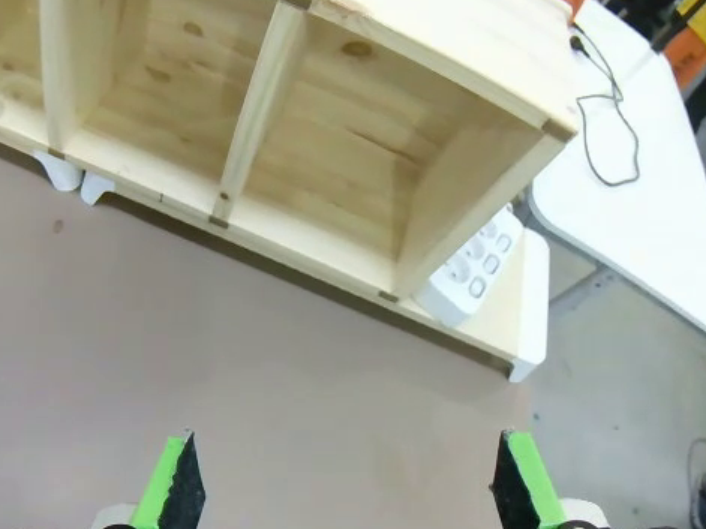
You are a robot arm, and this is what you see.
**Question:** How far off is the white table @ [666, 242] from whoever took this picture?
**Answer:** roughly 98.0 cm

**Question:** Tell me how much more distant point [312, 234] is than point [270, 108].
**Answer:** roughly 14.4 cm

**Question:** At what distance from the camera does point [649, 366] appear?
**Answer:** roughly 209.1 cm

